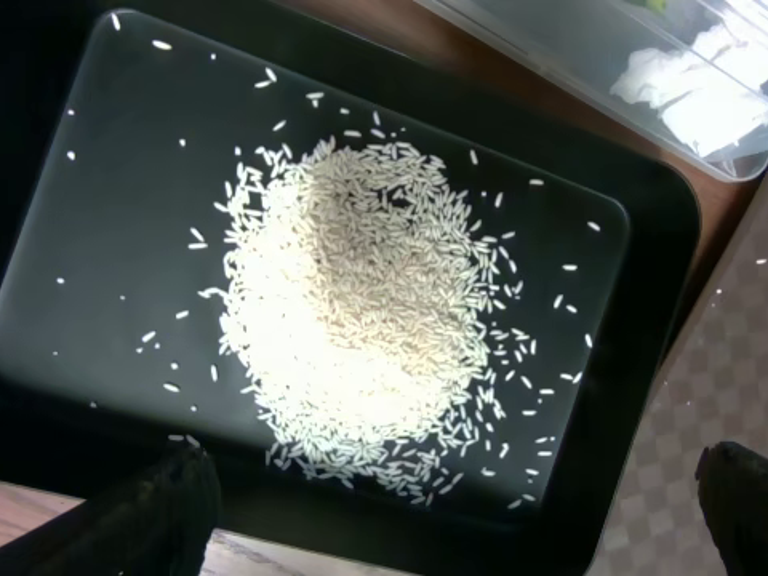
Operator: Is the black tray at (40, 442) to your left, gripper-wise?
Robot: Yes
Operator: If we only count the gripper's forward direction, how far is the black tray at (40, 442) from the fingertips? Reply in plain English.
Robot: About 8.2 centimetres, forward only.
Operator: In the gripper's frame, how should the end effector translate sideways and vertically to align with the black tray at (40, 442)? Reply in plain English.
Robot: Shift 16.1 centimetres left and 6.9 centimetres down.
